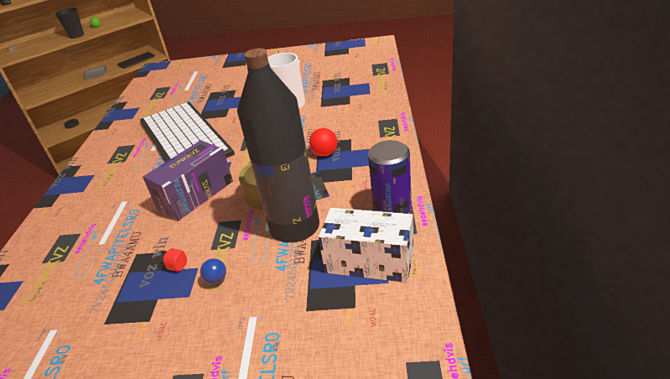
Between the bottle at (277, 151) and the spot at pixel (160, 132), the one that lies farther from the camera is the spot at pixel (160, 132).
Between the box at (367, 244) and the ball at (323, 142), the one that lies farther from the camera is the ball.
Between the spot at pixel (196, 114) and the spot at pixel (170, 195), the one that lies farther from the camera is the spot at pixel (196, 114).
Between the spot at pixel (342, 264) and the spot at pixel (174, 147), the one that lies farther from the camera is the spot at pixel (174, 147).
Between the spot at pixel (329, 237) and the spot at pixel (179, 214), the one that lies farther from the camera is the spot at pixel (179, 214).
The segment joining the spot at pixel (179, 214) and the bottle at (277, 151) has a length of 29.0 centimetres.
